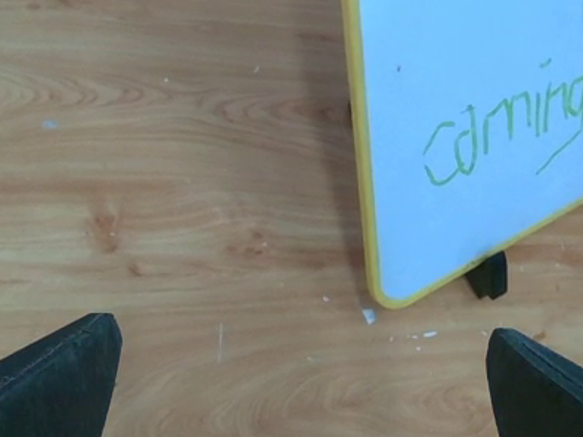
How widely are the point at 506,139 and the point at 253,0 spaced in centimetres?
22.8

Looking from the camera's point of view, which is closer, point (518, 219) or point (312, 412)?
point (312, 412)

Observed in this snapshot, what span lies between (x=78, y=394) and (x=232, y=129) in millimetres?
323

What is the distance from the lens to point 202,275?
1.257 ft

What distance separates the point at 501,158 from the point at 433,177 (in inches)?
2.08

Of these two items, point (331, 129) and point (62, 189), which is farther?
point (331, 129)

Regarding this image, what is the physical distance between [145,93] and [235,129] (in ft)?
0.21

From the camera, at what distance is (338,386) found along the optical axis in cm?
37.0

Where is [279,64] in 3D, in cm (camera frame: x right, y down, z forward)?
(-0.8, -11.0, 46.6)

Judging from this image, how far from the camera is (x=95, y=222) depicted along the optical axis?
0.38m

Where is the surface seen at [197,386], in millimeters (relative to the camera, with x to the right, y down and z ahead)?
(-53, 94, 353)

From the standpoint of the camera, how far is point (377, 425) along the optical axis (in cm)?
36.4

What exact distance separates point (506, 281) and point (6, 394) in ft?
1.15

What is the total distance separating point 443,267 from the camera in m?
0.38

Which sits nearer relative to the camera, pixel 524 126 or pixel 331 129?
pixel 524 126

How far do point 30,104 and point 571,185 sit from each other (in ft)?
1.16

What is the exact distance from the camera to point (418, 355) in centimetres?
39.0

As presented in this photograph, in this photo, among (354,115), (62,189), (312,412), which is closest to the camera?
(354,115)

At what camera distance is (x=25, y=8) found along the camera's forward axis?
1.447 ft

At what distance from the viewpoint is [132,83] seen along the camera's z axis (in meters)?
0.43

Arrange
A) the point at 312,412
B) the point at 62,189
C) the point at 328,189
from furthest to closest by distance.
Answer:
the point at 328,189, the point at 62,189, the point at 312,412

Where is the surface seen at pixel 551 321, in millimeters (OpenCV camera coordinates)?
(174, 69, 420)

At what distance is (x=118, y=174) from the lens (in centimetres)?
40.1
